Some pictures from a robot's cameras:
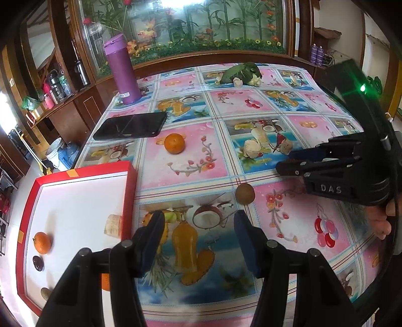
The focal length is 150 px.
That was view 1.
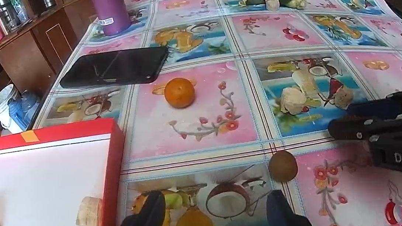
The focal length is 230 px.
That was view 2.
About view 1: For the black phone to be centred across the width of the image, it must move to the right.
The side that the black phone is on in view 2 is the left.
